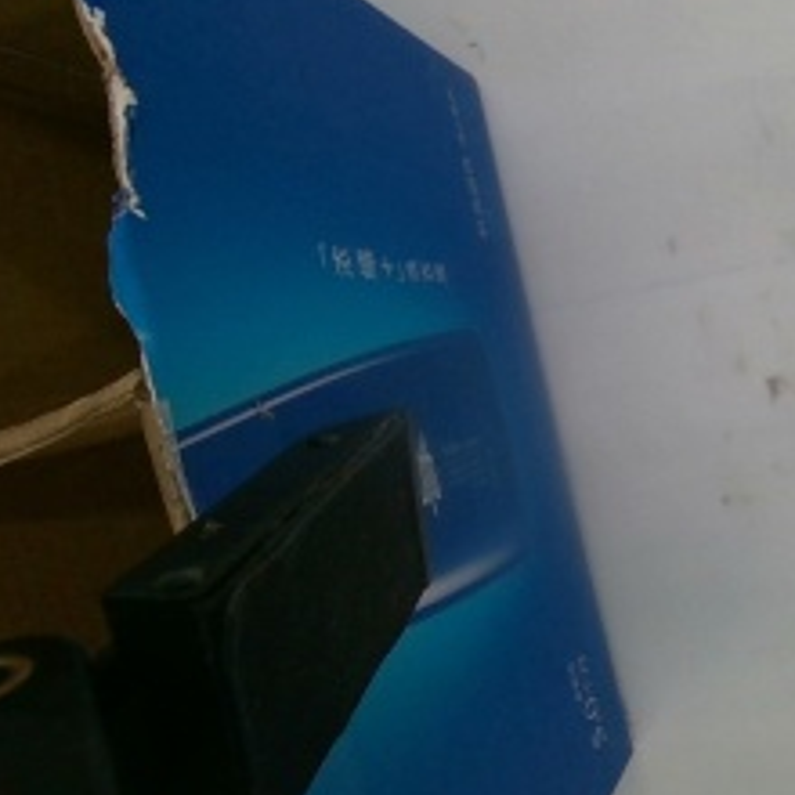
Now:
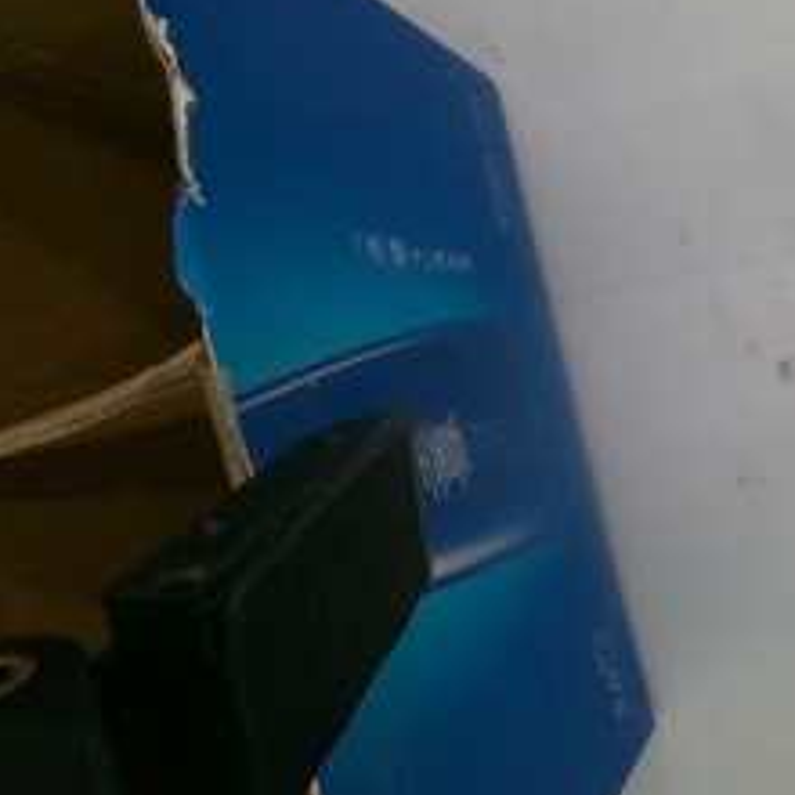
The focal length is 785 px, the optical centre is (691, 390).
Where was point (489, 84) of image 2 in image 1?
[469, 82]
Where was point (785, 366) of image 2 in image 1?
[775, 384]
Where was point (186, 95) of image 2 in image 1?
[125, 96]
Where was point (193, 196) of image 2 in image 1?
[132, 209]
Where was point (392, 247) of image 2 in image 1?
[360, 258]
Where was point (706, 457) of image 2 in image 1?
[690, 475]
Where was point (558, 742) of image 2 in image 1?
[531, 781]
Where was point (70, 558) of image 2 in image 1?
[3, 587]
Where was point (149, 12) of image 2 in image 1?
[84, 2]
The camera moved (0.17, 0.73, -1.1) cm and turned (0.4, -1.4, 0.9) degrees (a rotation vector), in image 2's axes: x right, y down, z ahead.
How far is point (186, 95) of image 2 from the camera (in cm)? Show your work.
Same point in image 1: (125, 96)
Lens distortion: small
Corrected for the turn = (125, 96) rotated by (-0.4, 1.4, -0.9) degrees = (151, 116)
Shift in x = 151 - 186 = -35 px
Pixels from centre = 151 - 691 = -540 px
Depth = (focal length · move right - pixels from centre · move ahead) / shift = (785 · 0.17 - (-540) · (-1.1)) / (-35) = (133.45 - 594) / (-35) = -460.55 / (-35) = 13.2 cm
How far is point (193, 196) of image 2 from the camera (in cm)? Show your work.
Same point in image 1: (132, 209)
Lens distortion: small
Corrected for the turn = (132, 209) rotated by (-0.4, 1.4, -0.9) degrees = (159, 226)
Shift in x = 159 - 193 = -34 px
Pixels from centre = 159 - 691 = -532 px
Depth = (focal length · move right - pixels from centre · move ahead) / shift = (785 · 0.17 - (-532) · (-1.1)) / (-34) = (133.45 - 585.2) / (-34) = -451.75 / (-34) = 13.3 cm
